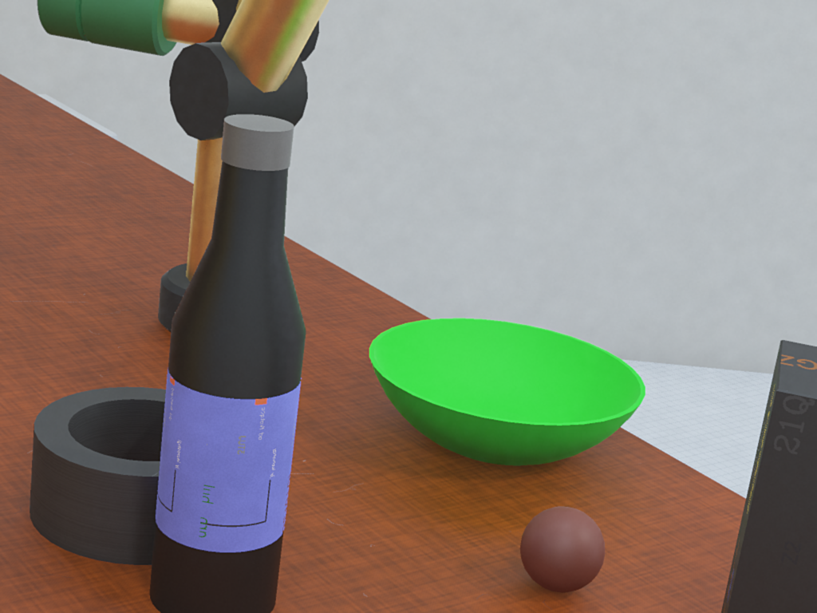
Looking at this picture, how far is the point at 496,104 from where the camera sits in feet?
11.357

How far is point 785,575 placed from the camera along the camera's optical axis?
632mm

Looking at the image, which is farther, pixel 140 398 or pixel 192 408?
pixel 140 398

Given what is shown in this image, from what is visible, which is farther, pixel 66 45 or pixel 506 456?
pixel 66 45

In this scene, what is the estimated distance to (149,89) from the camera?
11.153 ft

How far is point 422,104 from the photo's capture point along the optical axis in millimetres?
3450

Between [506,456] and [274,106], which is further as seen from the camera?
[274,106]

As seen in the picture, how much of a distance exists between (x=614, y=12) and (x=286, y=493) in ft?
9.298

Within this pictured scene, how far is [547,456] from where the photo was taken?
90.1 centimetres

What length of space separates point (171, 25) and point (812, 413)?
28.12 inches

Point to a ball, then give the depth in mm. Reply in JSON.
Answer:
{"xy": [562, 549], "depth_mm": 768}

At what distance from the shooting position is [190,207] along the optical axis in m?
1.355

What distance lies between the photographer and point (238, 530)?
70.1 centimetres

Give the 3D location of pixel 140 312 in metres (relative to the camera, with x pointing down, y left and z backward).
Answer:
(0.004, 0.188, -1.094)

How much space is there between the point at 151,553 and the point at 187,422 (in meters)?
0.106

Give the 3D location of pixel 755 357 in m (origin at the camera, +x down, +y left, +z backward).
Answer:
(0.120, -0.823, -3.707)

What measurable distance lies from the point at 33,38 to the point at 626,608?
2.815m

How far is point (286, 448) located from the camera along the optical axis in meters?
0.705
